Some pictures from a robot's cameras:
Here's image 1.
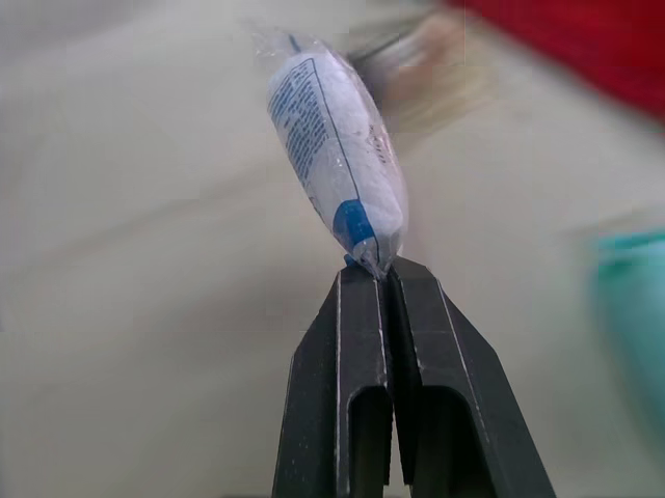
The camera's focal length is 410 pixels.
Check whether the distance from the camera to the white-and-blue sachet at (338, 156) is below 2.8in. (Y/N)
N
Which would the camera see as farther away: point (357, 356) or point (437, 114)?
point (437, 114)
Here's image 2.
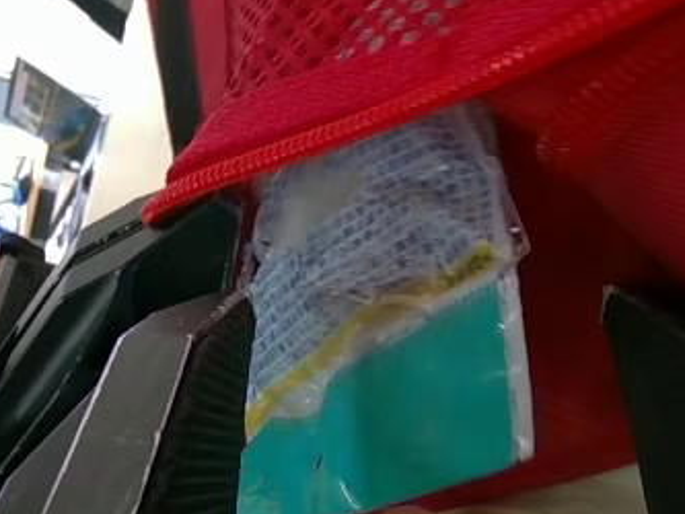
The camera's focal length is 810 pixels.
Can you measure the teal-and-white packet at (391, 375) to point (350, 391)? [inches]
0.3
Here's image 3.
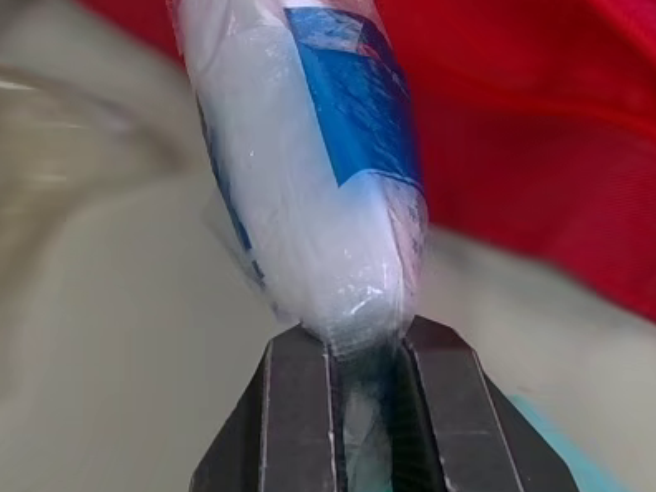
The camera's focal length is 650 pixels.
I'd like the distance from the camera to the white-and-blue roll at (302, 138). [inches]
3.8
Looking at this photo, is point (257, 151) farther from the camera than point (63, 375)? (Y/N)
N
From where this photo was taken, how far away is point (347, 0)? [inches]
4.5
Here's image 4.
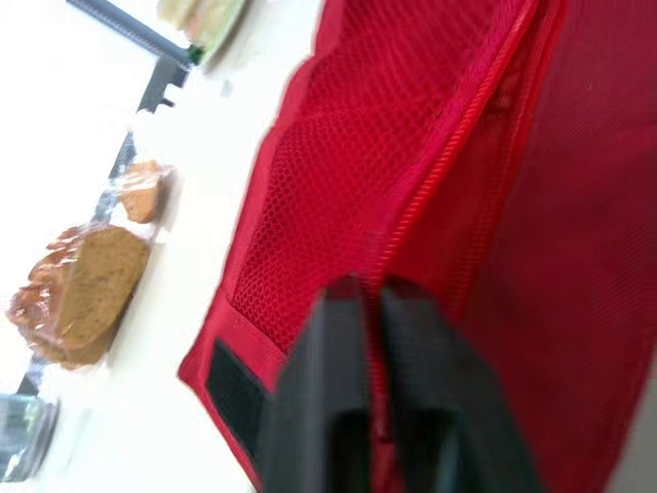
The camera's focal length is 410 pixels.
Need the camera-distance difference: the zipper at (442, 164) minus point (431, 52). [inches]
-1.3
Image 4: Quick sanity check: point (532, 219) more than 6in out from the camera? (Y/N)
N
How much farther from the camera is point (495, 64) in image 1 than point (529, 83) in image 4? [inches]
4.5
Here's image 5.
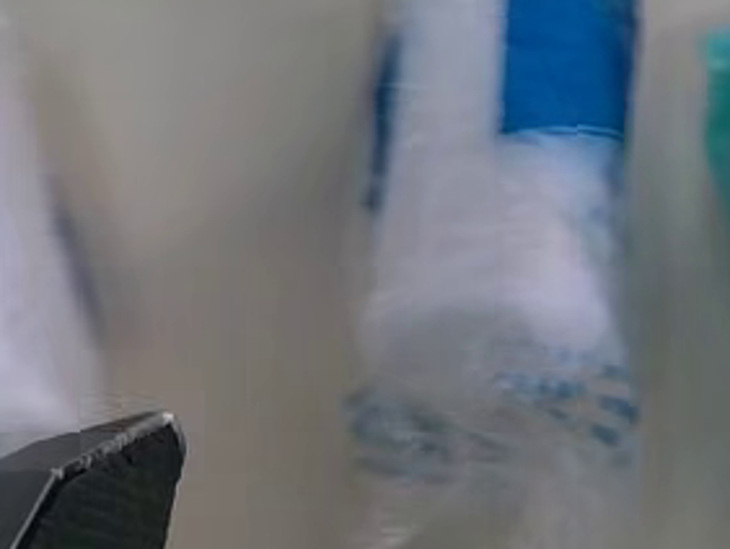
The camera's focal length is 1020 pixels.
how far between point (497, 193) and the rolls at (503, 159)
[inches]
0.2
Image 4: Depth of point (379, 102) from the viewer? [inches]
5.3
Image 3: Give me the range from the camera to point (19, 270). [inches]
5.2
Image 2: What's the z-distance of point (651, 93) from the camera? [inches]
2.8
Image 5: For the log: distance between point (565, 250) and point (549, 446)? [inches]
1.0
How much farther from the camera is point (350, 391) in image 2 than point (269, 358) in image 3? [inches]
1.4
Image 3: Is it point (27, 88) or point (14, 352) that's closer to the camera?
point (14, 352)
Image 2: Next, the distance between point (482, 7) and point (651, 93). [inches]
1.1
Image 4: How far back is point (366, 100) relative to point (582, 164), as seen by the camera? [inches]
1.2
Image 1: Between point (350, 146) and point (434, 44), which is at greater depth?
point (434, 44)
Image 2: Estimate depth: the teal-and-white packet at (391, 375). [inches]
4.4
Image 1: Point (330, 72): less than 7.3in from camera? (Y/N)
Y
